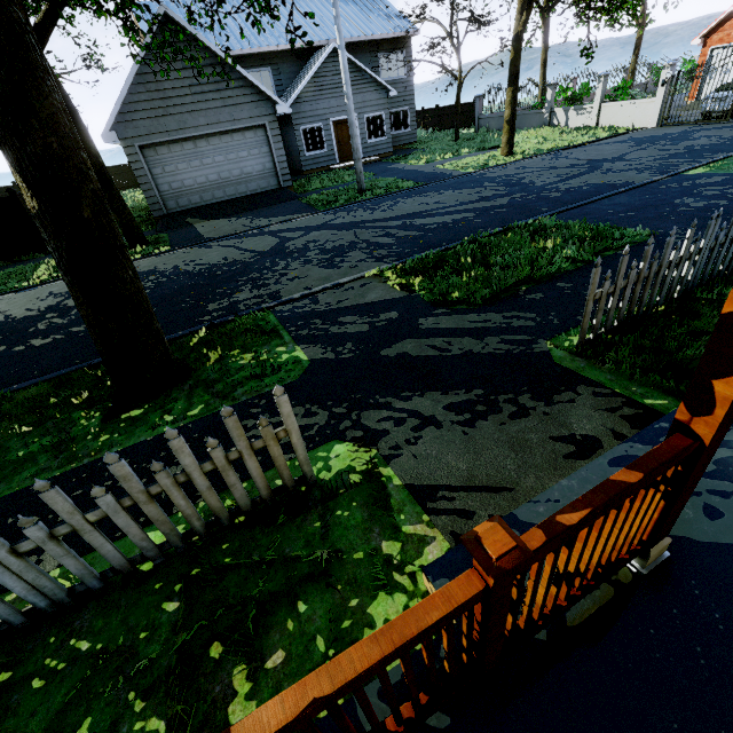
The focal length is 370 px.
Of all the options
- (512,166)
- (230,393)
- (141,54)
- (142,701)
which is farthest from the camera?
(512,166)

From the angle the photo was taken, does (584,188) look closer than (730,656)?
No

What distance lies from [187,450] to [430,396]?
2438mm

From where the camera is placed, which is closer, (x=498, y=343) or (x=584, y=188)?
(x=498, y=343)

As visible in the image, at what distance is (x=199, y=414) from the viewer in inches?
172

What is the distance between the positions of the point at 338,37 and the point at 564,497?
15738 mm

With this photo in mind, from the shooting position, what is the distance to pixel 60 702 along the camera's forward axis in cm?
217

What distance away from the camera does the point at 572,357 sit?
13.7ft

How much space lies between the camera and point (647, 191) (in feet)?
30.9

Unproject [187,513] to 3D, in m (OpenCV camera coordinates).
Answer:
(-1.35, 1.11, 2.76)

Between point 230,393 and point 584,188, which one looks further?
point 584,188

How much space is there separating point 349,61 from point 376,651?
25.6m

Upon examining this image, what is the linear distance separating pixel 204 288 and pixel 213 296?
72 cm

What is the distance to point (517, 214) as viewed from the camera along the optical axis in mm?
9578

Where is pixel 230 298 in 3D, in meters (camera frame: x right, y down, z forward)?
(-2.84, -1.42, 7.66)

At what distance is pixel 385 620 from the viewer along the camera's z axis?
7.37ft

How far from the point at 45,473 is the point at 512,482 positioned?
185 inches

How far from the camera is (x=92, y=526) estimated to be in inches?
96.7

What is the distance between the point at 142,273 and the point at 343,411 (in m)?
9.20

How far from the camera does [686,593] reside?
5.87ft

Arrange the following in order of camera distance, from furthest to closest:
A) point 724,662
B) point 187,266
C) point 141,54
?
point 141,54, point 187,266, point 724,662

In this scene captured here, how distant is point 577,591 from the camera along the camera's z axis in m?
1.71

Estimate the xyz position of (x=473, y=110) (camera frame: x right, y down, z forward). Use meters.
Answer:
(8.21, -19.62, 28.09)
